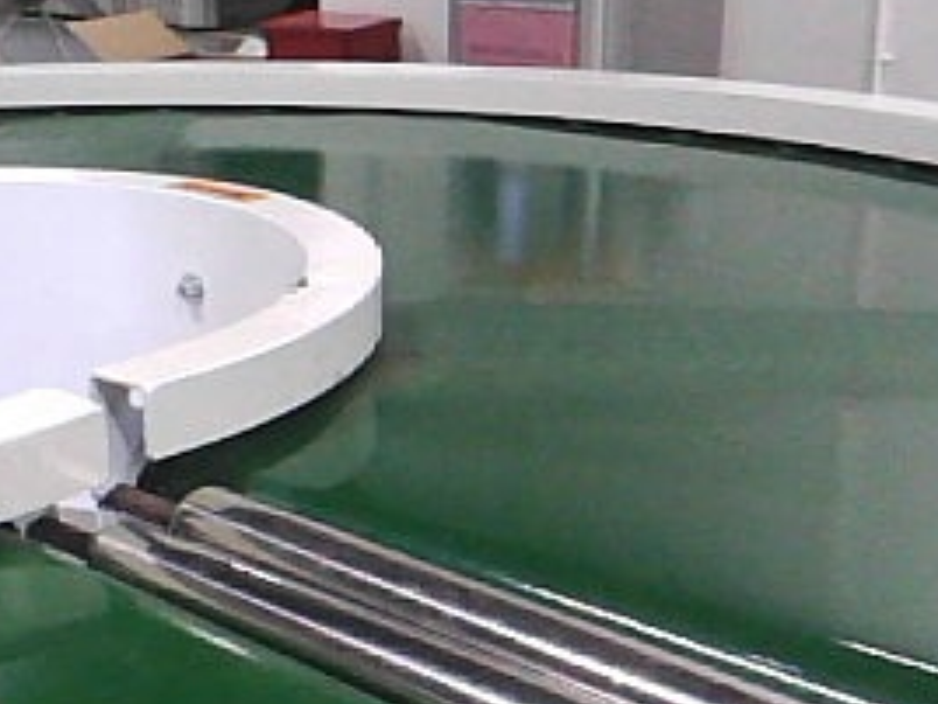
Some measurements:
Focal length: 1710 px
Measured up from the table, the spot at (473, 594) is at 0.000 m.
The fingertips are 0.182 m off the table.
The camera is 0.253 m above the table.
